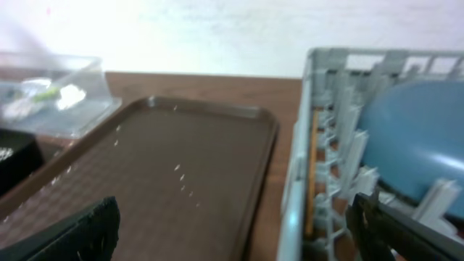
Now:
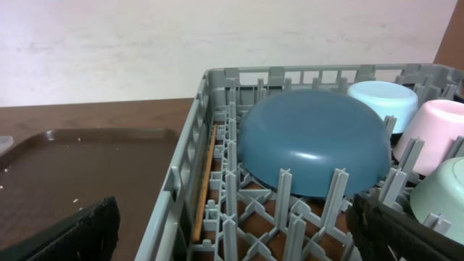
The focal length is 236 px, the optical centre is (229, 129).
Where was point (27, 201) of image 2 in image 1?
[137, 160]
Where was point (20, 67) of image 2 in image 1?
[129, 35]
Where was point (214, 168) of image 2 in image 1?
[317, 159]
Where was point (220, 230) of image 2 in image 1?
[334, 231]
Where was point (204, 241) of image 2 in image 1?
[319, 240]
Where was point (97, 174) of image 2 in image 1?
[195, 145]
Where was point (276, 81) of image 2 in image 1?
[393, 67]
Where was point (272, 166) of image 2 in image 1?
[413, 172]
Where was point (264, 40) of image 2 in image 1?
[383, 16]
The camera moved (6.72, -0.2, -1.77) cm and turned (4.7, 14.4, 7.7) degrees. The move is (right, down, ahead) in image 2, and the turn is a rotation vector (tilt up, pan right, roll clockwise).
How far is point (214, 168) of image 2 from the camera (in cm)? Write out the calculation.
In image 1: (317, 159)
Lens distortion: small
Without the rotation = (317, 159) rotated by (-4.7, -14.4, -7.7) degrees = (259, 169)
Shift in x = 259 - 214 = 45 px
Pixels from centre = 259 - 229 = 30 px
Depth = (focal length * move right - pixels from centre * move ahead) / shift = (236 * 6.72 - 30 * (-1.77)) / 45 = (1585.92 - (-53.1)) / 45 = 1639.02 / 45 = 36.4 cm
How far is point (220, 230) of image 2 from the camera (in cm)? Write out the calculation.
In image 1: (334, 231)
Lens distortion: small
Without the rotation = (334, 231) rotated by (-4.7, -14.4, -7.7) degrees = (284, 235)
Shift in x = 284 - 220 = 64 px
Pixels from centre = 284 - 229 = 55 px
Depth = (focal length * move right - pixels from centre * move ahead) / shift = (236 * 6.72 - 55 * (-1.77)) / 64 = (1585.92 - (-97.35)) / 64 = 1683.27 / 64 = 26.3 cm
